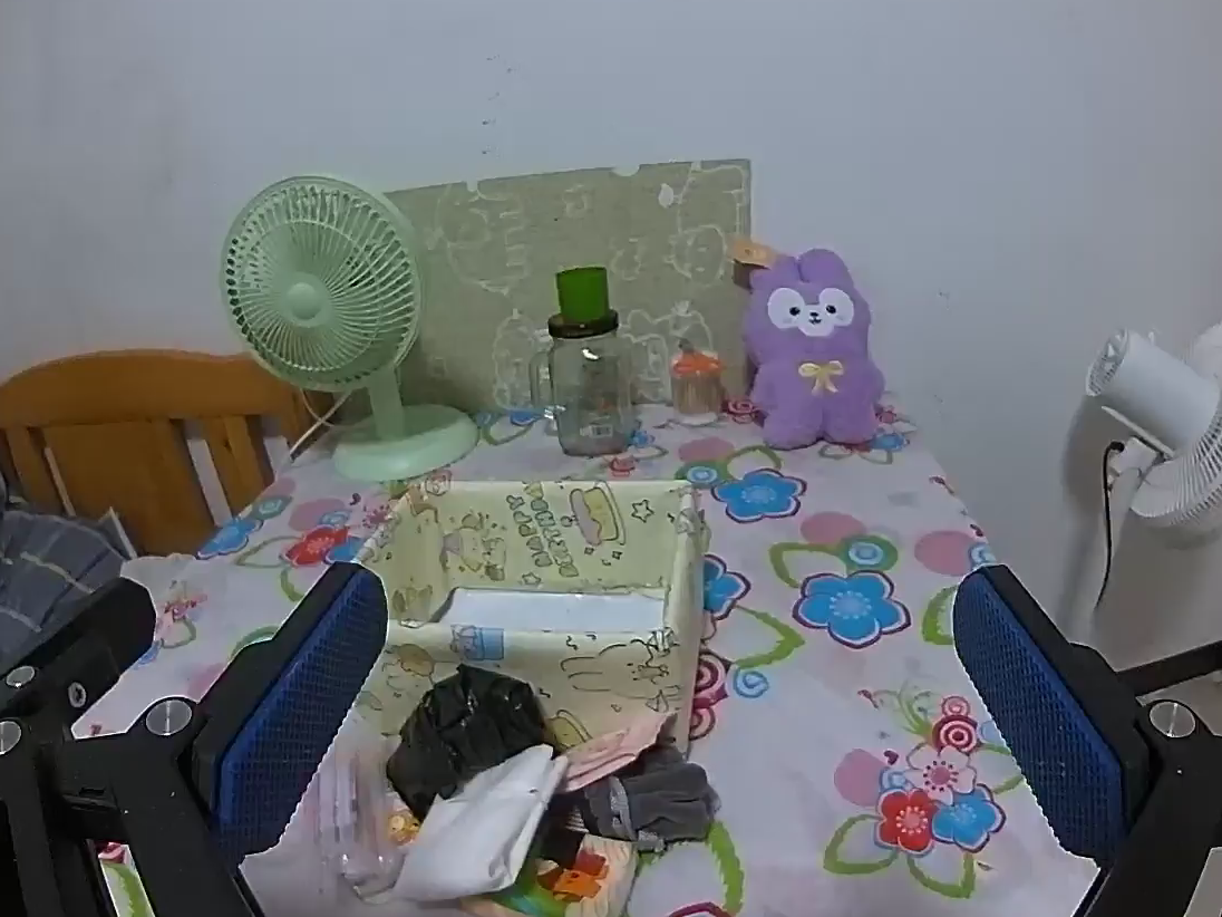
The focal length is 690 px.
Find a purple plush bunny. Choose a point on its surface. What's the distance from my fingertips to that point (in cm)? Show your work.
Where the fingertips would meet: pixel (674, 563), depth: about 12.9 cm
Purple plush bunny: pixel (806, 331), depth: about 68.8 cm
Ahead = object depth - fingertip depth = 68.8 - 12.9 = 55.9 cm
Right of the fingertips: about 13.9 cm
Down from the fingertips: about -8.0 cm
Distance = sqrt(ahead^2 + right^2 + down^2) = sqrt(55.9^2 + 13.9^2 + (-8.0)^2) = 58.2 cm
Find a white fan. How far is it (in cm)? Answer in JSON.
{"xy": [1215, 412], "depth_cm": 59.8}
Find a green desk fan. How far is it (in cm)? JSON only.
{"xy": [323, 297], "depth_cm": 56.4}
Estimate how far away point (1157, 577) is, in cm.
92.8
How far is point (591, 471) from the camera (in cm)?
67.4
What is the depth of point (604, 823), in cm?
26.6
